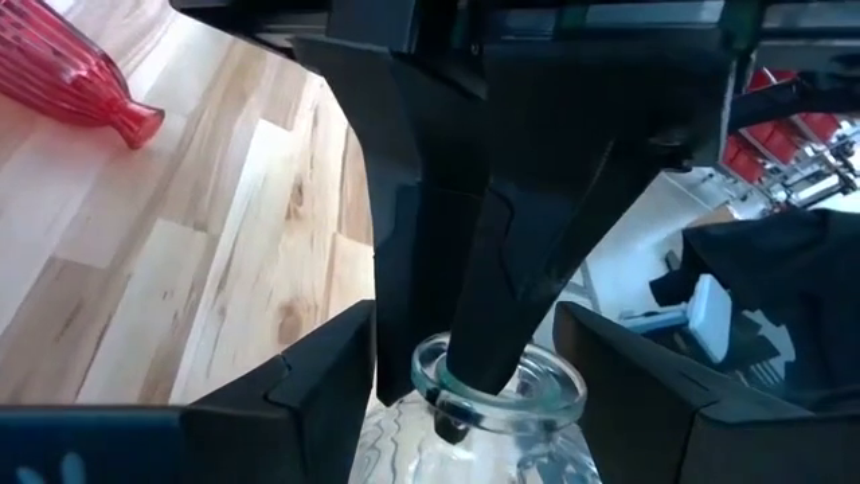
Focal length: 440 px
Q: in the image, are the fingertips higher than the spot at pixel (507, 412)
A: yes
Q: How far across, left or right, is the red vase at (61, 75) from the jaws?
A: left by 0.256 m
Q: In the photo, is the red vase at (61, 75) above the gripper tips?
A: yes
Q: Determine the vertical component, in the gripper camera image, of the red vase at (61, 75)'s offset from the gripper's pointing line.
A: up by 0.064 m
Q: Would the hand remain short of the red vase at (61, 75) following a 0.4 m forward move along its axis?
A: no
